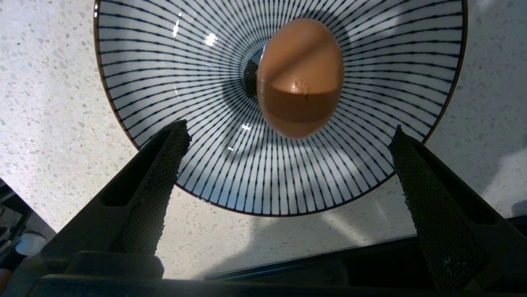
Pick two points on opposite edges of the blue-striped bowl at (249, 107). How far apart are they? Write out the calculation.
Real span ≈ 17.4 cm
Edges: (113, 107), (445, 107)
Span in the image = 445 − 113 = 332 px
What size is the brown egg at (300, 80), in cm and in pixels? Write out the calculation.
Real span ≈ 5.3 cm
Edges: (300, 19), (300, 137)
Span in the image = 137 − 19 = 118 px
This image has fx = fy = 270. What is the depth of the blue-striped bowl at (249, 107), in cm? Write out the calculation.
Depth = focal length × real span / span in the image = 270 × 17.4 / 332 = 14.2 cm
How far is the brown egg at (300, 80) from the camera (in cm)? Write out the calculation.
Depth = focal length × real span / span in the image = 270 × 5.3 / 118 = 12.1 cm
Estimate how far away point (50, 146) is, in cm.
19.5
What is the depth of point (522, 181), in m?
0.190
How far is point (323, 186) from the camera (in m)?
0.175
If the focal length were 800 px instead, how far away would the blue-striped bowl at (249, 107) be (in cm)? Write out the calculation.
Depth = focal length × real span / span in the image = 800 × 17.4 / 332 = 41.9 cm
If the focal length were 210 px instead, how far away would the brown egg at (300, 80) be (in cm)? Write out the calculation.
Depth = focal length × real span / span in the image = 210 × 5.3 / 118 = 9.4 cm
